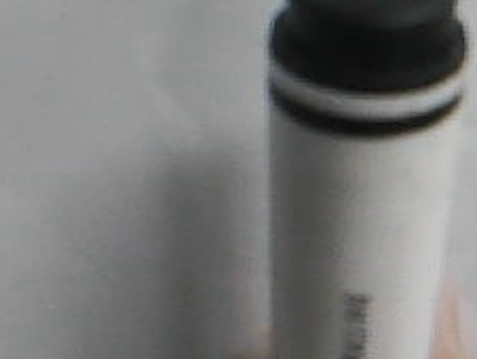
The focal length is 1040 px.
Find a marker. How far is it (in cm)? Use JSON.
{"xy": [370, 39], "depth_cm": 7.4}
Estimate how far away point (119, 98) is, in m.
0.114
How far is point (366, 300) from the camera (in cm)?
8.5
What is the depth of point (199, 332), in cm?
13.2
